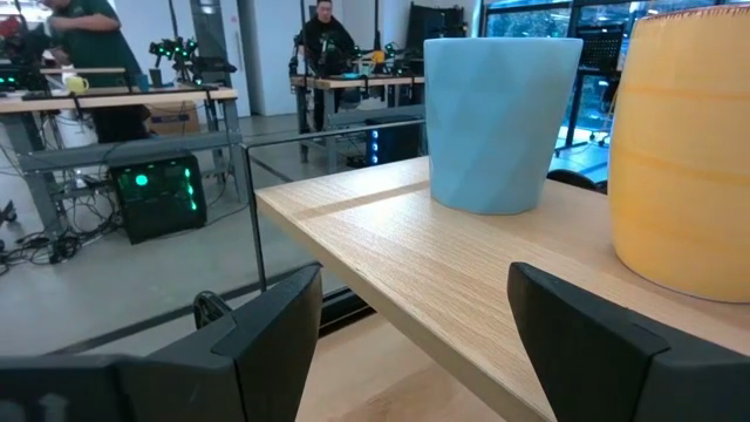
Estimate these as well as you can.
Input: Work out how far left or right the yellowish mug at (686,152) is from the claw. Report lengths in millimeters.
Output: right: 101
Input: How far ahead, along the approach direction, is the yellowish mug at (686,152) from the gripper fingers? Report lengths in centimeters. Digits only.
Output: 3.9
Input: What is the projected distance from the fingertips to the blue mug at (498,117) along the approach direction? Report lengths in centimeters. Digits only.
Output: 11.4
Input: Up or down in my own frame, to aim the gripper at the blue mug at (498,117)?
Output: up
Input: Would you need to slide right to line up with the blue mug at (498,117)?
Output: yes
